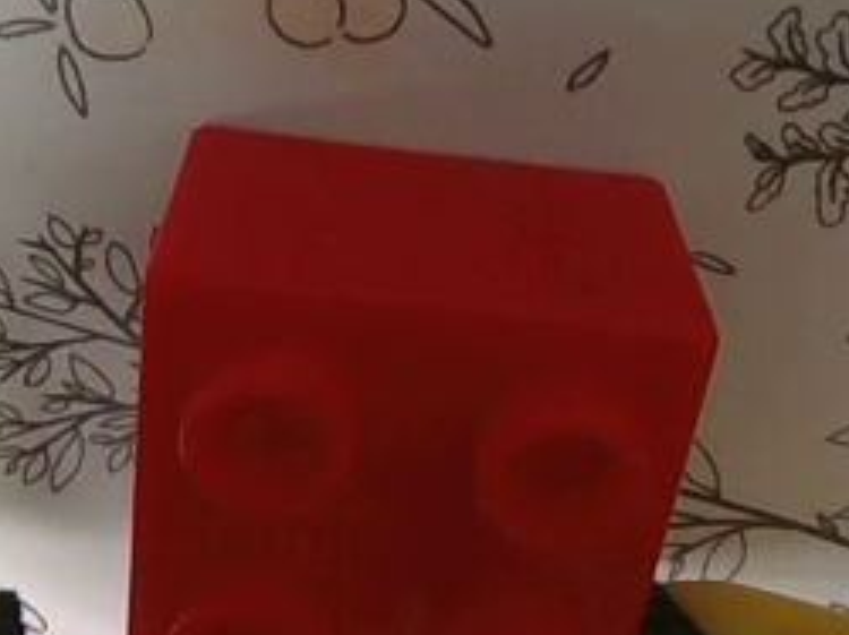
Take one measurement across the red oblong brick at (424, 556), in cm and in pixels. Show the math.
Physical span ≈ 3.1 cm
Edge pixels: (135, 541), (654, 569)
Span in pixels = √((654 − 135)² + (569 − 541)²) = 520 px
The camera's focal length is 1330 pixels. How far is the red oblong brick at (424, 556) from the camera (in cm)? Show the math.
Distance from the camera = focal length × physical span ÷ span in pixels = 1330 × 3.1 ÷ 520 = 7.9 cm
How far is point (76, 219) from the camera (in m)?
0.09
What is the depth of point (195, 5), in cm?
8.5
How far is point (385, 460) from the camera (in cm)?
7.5
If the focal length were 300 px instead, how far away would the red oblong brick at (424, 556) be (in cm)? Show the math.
Distance from the camera = focal length × physical span ÷ span in pixels = 300 × 3.1 ÷ 520 = 1.8 cm
